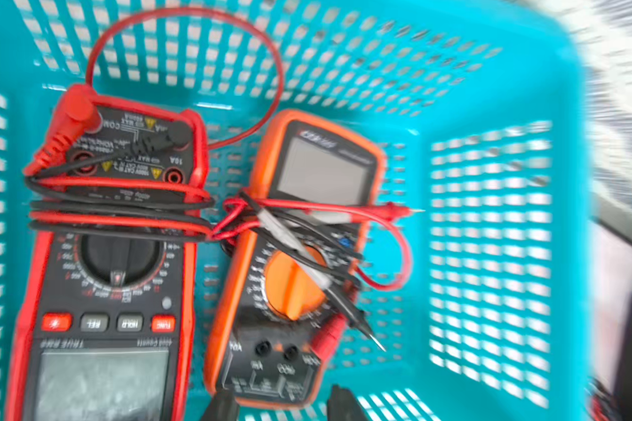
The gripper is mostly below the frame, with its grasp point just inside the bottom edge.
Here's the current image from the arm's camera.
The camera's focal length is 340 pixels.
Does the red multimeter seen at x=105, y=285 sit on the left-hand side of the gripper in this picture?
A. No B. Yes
B
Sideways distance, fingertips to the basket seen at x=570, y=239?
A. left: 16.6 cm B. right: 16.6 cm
B
